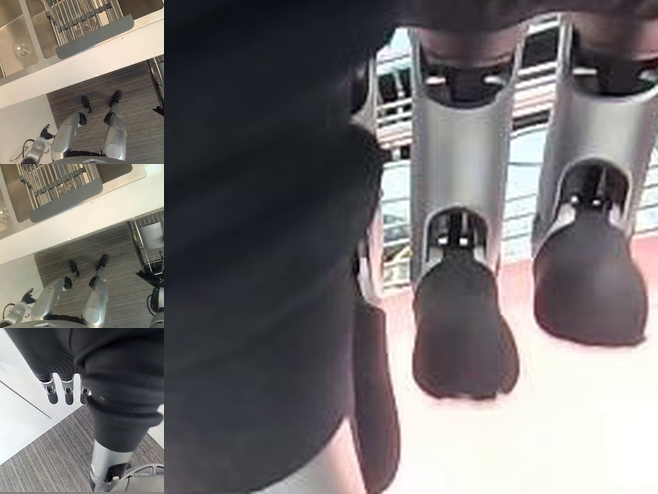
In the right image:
<question>Tell me: the point at (269,79) or the point at (585,213), which is nearer the camera?</question>
<answer>point at (269,79)</answer>
<question>Give an estimate of the distance between the point at (282,409) and the point at (585,213). Answer in cm.</question>
<answer>10.6</answer>
<question>Tell me: the point at (272,82) or the point at (322,450), which is nearer the camera?</question>
<answer>point at (272,82)</answer>
